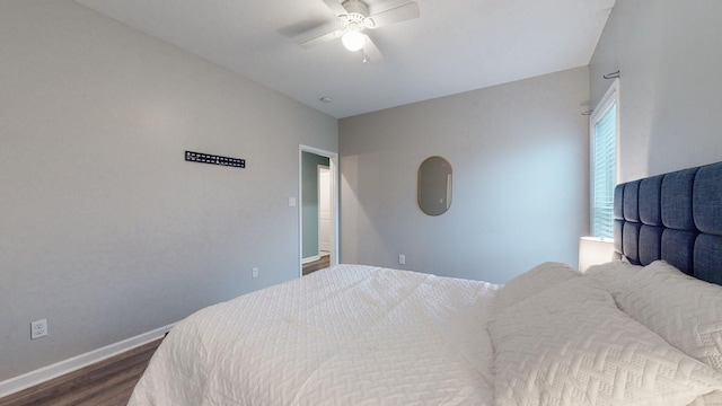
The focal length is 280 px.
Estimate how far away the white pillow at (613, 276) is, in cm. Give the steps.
Edges: (590, 266), (621, 292)
Real size ≈ 17.0 cm
Size in pixels = √((621 − 590)² + (292 − 266)²) = 40 px
Depth = focal length × real size / size in pixels = 280 × 17.0 / 40 = 119.0 cm
